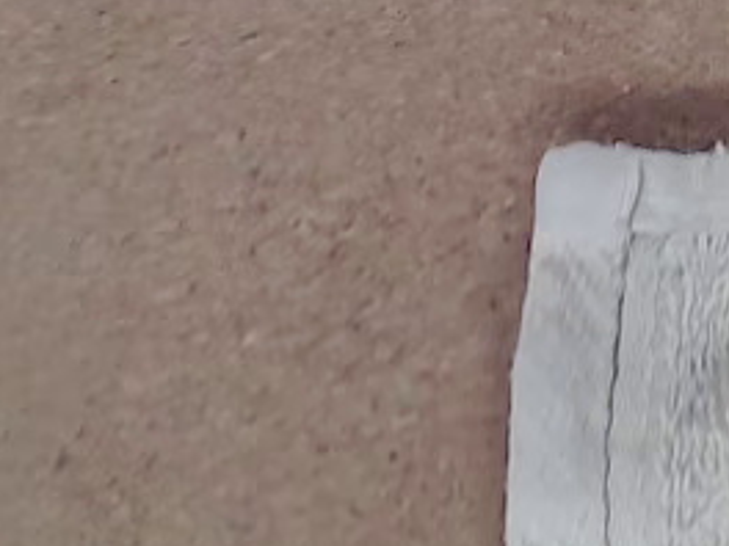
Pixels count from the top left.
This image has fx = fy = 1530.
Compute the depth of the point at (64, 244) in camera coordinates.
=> The point at (64, 244) sits about 210 mm away.
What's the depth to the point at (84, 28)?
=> I'd estimate 212 mm.
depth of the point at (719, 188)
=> The depth is 197 mm.
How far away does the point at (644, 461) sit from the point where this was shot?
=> The point at (644, 461) sits about 196 mm away.
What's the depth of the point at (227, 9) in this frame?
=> 210 mm.
